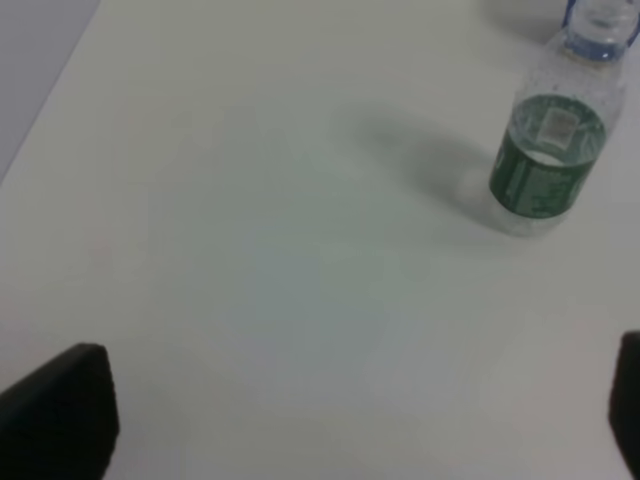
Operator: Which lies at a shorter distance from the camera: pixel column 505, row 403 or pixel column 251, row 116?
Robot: pixel column 505, row 403
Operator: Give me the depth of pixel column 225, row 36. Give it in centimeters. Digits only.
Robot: 56.9
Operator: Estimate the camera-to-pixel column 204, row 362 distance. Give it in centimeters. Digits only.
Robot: 35.9
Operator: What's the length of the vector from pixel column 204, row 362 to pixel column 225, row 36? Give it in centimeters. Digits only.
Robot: 33.7
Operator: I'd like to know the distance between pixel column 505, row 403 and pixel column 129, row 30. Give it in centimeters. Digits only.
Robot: 46.6
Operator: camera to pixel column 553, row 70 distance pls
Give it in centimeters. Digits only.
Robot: 33.7
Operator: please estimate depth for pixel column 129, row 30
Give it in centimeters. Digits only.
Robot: 57.3
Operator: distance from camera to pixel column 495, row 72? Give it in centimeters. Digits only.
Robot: 53.5
